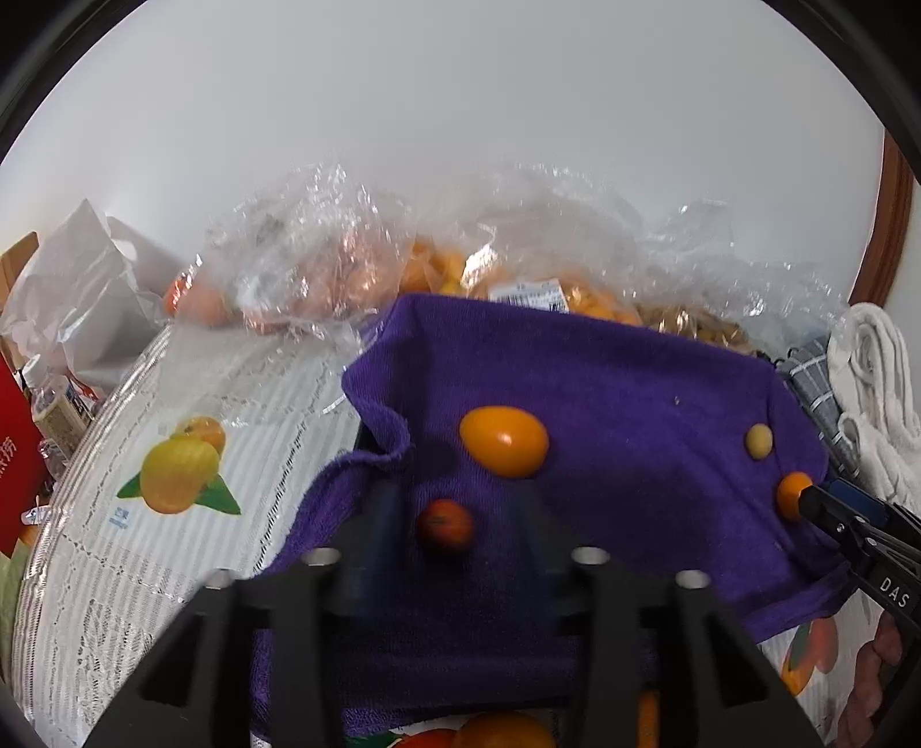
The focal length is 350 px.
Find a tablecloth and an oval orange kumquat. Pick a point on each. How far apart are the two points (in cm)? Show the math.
Tablecloth: at (189, 472), depth ≈ 14.6 cm
Oval orange kumquat: at (503, 441), depth ≈ 15.2 cm
Offset across the image ≈ 16.4 cm
Depth offset = 15.2 - 14.6 = 0.6 cm
Straight-line distance = √(offset across the image² + depth offset²) = √(16.4² + 0.6²) = 16.4 cm
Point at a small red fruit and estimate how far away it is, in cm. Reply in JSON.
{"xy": [444, 527], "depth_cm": 12.6}
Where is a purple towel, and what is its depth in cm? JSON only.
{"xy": [604, 392], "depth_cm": 21.9}
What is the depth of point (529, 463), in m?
0.153
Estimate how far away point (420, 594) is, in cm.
12.1
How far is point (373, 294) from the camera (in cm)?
22.4
